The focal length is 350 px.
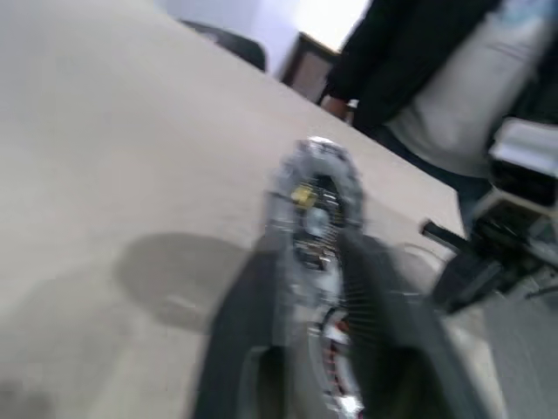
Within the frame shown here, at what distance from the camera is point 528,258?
0.233 metres

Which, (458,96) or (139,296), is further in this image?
(458,96)

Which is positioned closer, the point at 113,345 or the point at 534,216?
the point at 113,345

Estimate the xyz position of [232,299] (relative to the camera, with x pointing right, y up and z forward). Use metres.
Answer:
(-0.009, -0.018, 0.069)

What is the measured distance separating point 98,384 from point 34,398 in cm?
2.2

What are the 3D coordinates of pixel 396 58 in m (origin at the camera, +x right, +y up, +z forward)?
(0.305, 0.389, 0.876)

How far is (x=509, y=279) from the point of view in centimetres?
24.1

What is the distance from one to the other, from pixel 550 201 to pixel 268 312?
0.760 ft

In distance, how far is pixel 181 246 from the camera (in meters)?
0.228

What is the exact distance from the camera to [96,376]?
0.477ft

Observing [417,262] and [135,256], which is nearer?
[135,256]

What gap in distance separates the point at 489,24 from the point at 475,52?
7.3 centimetres

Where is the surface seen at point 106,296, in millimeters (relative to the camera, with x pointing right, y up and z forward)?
(-89, -45, 179)

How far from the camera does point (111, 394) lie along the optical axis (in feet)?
0.467

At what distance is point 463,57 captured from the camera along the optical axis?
865mm

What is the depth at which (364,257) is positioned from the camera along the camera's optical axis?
0.257ft

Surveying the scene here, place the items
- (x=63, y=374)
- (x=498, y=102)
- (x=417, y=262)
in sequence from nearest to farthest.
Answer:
(x=63, y=374), (x=417, y=262), (x=498, y=102)

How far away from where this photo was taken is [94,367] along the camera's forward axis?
0.148 meters

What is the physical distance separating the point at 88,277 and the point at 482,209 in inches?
10.48

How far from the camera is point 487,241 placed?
24.7cm

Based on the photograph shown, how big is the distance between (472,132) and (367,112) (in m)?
0.275

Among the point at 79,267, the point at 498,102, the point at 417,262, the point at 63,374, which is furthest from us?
the point at 498,102
